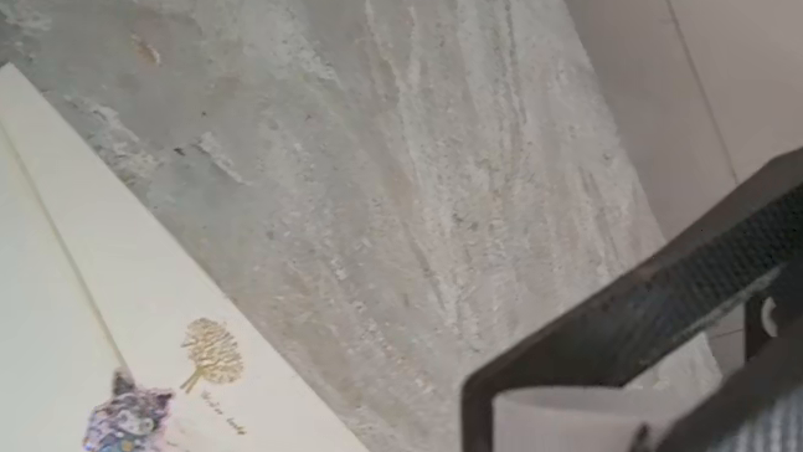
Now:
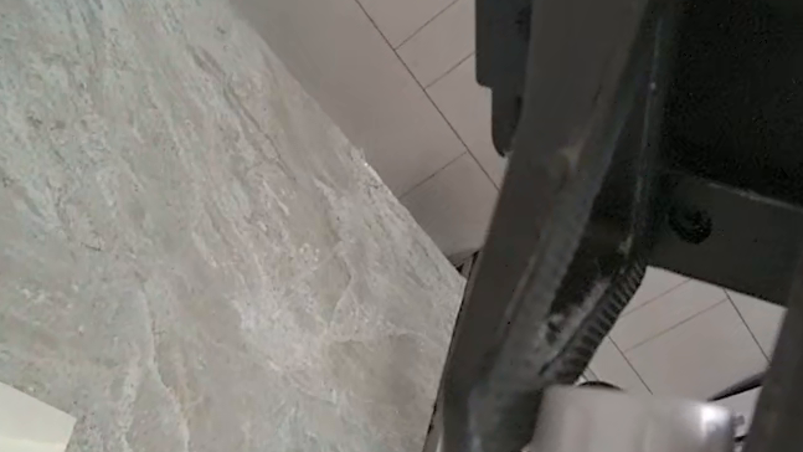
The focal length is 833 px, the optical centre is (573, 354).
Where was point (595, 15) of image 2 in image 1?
moved
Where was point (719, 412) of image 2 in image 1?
moved
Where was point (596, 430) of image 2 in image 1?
moved
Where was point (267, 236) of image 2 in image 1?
hidden
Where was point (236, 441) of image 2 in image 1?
out of view
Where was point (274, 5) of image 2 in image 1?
[645, 136]
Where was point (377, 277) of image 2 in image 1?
hidden
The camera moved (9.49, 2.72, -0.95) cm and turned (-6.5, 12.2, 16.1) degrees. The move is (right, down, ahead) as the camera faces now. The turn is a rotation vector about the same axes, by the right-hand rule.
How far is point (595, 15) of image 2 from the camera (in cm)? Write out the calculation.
Match in image 1: it moved, so can't triangulate
Depth by eye ≈ 9.4 cm
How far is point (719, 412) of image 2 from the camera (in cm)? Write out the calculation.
Match in image 1: it moved, so can't triangulate
Depth by eye ≈ 8.5 cm
